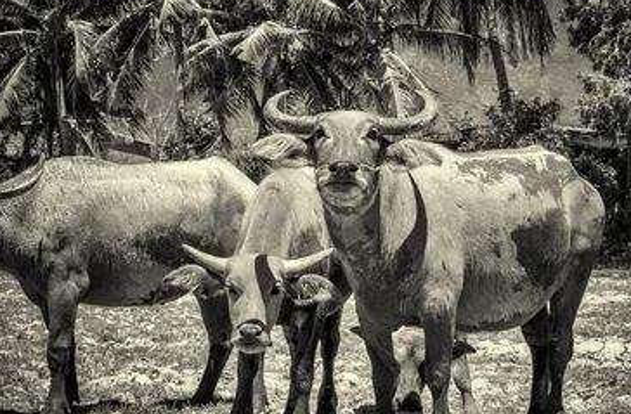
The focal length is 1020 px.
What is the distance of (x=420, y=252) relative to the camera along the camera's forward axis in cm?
766

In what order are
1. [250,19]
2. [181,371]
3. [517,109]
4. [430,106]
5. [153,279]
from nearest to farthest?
[430,106]
[153,279]
[181,371]
[517,109]
[250,19]

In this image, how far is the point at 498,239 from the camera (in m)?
8.16

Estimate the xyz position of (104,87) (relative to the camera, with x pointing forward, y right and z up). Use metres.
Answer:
(42.66, -8.72, 4.96)

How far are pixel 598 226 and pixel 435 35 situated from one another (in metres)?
27.5

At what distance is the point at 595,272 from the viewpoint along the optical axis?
28.1m

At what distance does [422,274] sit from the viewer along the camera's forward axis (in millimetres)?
7636

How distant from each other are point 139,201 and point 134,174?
1.37 feet

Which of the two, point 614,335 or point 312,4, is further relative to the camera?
point 312,4

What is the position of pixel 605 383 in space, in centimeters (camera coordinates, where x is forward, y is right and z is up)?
(1094, 311, -189)

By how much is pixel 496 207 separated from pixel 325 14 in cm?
2705

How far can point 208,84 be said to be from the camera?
1495 inches

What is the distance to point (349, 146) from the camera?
7.16 meters

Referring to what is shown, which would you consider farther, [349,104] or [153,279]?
[349,104]

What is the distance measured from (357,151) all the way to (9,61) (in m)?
40.4

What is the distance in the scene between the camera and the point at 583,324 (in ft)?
52.4

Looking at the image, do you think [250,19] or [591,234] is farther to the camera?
[250,19]

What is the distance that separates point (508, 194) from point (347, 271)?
159cm

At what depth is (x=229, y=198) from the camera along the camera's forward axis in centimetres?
1088

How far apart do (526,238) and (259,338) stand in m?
2.40

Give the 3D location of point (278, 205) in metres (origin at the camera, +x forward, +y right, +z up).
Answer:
(8.68, -0.31, 0.02)

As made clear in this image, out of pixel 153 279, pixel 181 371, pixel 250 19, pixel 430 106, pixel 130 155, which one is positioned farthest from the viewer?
pixel 130 155

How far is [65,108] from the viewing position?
45.2 m
